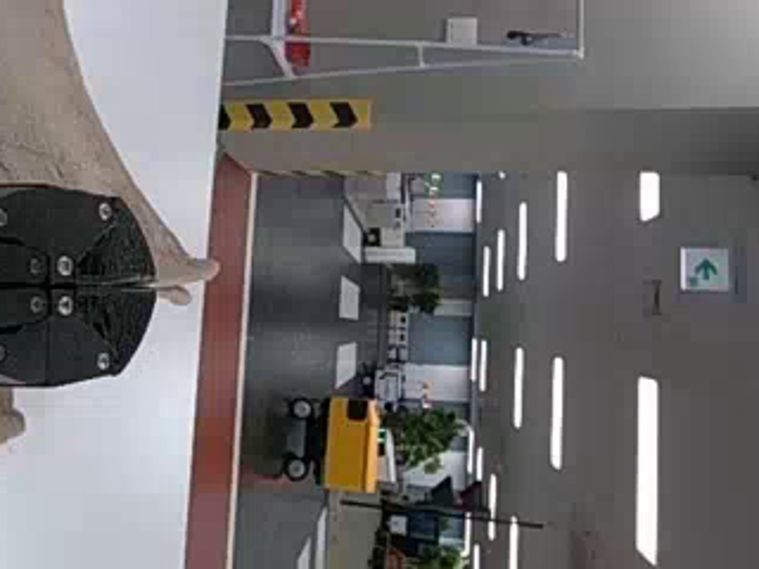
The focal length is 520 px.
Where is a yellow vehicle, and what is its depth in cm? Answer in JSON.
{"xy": [342, 420], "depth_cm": 417.9}
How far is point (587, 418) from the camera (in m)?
5.078
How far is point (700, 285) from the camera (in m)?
2.697
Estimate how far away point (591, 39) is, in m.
2.010
